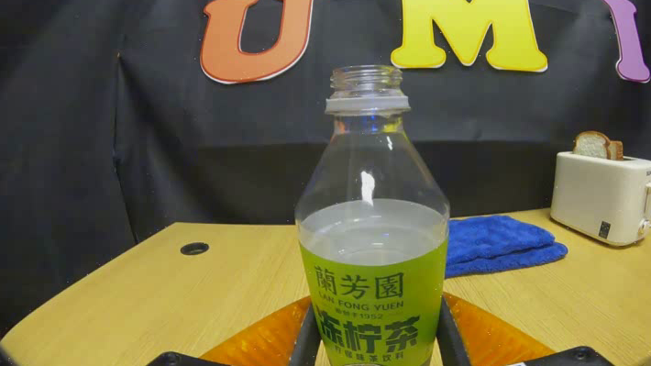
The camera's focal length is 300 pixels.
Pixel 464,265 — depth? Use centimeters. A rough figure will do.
Around 31 cm.
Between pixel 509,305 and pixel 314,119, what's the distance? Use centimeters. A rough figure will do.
Around 46 cm.
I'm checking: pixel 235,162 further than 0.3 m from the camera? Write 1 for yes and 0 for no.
1
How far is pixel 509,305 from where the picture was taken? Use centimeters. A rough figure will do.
Around 23 cm.
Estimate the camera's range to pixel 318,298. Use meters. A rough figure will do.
Around 0.10 m.
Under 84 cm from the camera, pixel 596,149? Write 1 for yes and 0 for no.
1
